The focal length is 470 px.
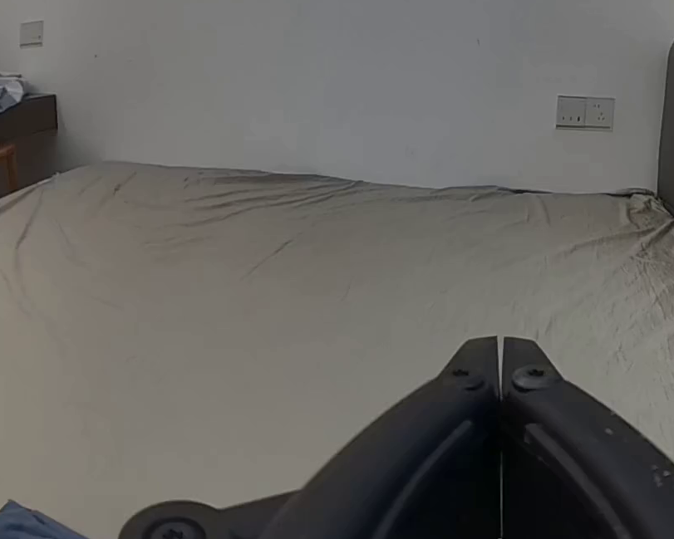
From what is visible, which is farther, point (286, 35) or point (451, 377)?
point (286, 35)

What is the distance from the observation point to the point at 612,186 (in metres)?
1.23

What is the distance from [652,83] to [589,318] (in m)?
0.88

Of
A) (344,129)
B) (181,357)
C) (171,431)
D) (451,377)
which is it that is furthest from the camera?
(344,129)

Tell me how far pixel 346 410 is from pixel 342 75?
1058mm

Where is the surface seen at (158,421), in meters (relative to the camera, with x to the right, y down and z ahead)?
(-0.222, 0.187, 0.549)

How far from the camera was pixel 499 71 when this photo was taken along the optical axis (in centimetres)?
119.1

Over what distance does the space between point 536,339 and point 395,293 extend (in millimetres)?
258

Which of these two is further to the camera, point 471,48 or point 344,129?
point 344,129

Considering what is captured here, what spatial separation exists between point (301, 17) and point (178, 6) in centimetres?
46.6

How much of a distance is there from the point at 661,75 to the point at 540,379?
4.621 feet

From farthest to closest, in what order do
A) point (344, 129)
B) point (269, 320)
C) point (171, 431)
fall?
1. point (344, 129)
2. point (269, 320)
3. point (171, 431)

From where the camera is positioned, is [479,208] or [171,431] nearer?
[171,431]

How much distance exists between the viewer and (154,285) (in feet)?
2.81

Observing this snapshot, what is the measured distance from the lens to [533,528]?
85 millimetres

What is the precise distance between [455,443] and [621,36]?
139.8 centimetres

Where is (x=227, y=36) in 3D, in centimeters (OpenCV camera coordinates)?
(-39.2, -70.0, 138.8)

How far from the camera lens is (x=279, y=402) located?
583mm

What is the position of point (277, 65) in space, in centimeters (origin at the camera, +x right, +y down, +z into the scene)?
(-20.9, -60.4, 137.7)

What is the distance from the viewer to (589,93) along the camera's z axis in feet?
3.73

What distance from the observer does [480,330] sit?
0.69 m

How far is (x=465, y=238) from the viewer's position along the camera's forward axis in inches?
39.72

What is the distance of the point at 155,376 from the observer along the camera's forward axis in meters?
0.63
